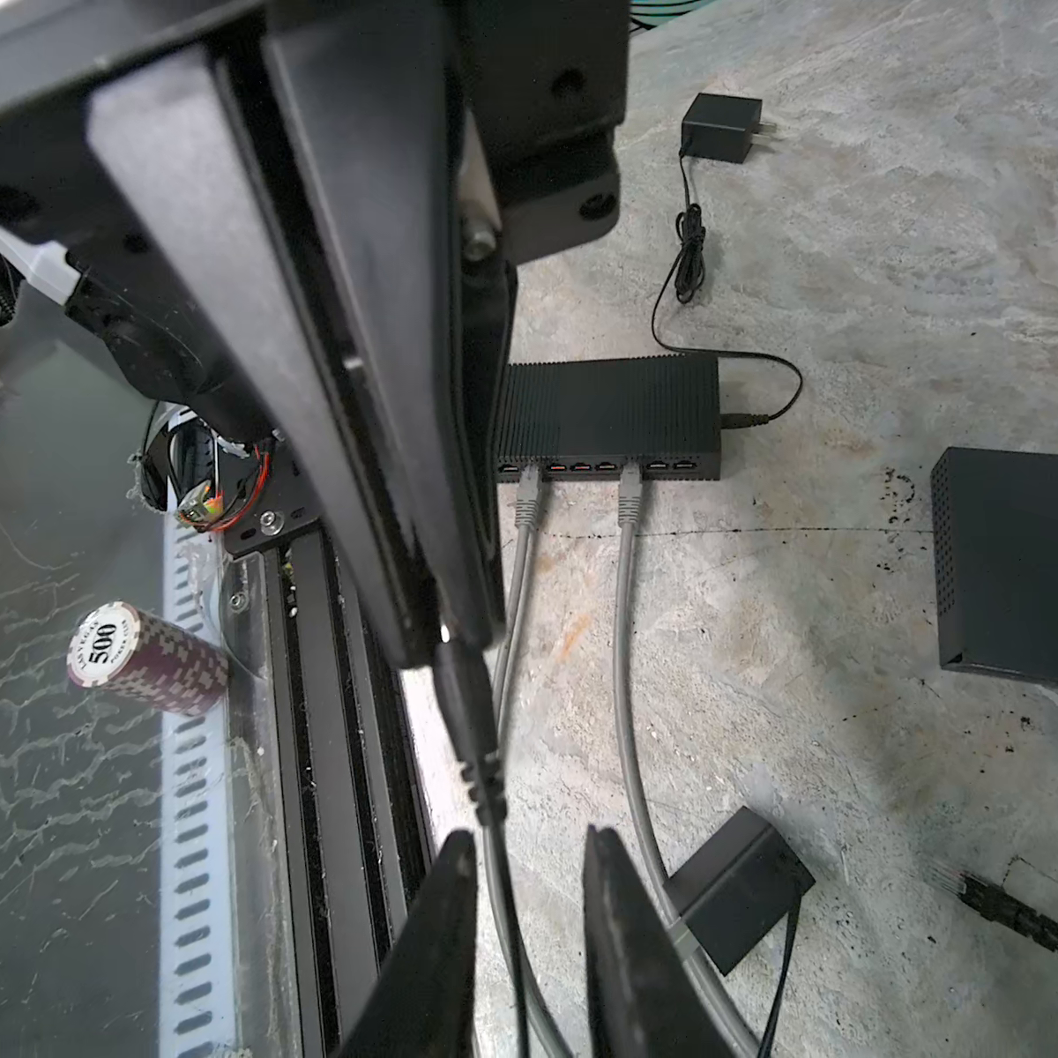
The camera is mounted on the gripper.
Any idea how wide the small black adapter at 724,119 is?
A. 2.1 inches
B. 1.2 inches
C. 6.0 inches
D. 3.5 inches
A.
